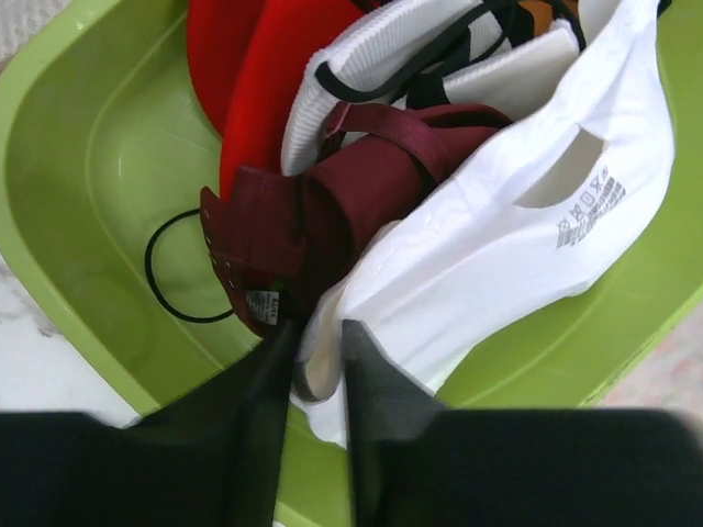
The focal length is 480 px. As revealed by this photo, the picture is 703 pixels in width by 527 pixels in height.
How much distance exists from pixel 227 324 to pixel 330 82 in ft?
0.494

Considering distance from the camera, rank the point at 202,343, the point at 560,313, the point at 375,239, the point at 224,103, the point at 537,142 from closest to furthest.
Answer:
1. the point at 375,239
2. the point at 537,142
3. the point at 224,103
4. the point at 202,343
5. the point at 560,313

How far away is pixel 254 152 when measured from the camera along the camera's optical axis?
0.183 m

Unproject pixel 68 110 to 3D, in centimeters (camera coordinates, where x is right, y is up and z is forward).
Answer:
(-10.7, 5.8, 17.7)

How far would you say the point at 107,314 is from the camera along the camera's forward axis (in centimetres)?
18.8

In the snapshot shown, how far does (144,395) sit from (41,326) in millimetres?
96

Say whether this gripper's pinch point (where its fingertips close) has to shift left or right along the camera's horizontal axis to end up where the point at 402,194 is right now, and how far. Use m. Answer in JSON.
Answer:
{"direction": "right", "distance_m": 0.028}

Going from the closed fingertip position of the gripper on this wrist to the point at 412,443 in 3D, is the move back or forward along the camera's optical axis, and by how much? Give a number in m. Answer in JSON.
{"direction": "back", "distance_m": 0.110}

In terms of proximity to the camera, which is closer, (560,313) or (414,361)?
(414,361)

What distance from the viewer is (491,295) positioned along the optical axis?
0.171 m

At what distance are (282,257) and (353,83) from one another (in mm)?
70

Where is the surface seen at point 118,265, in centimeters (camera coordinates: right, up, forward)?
(-11.2, -0.1, 22.5)

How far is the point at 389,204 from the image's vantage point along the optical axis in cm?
16.6

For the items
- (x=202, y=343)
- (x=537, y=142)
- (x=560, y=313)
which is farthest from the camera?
(x=560, y=313)

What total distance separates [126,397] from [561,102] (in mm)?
200

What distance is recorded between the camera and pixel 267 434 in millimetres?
76

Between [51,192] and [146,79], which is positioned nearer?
[51,192]

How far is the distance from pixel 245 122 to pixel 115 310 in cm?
9.6

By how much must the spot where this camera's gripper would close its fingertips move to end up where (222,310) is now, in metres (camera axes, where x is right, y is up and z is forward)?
(-0.058, -0.004, 0.102)

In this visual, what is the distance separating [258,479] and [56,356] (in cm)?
21.4

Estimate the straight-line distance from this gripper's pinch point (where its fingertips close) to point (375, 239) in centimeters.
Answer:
3.5

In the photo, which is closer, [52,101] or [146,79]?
[52,101]

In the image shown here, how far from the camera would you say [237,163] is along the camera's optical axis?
18.3 cm

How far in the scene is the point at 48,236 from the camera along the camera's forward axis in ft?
0.566

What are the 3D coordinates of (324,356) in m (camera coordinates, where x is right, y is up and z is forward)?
(-0.008, -0.027, 0.136)

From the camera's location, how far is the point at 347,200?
0.158 m

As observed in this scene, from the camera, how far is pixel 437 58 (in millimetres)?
188
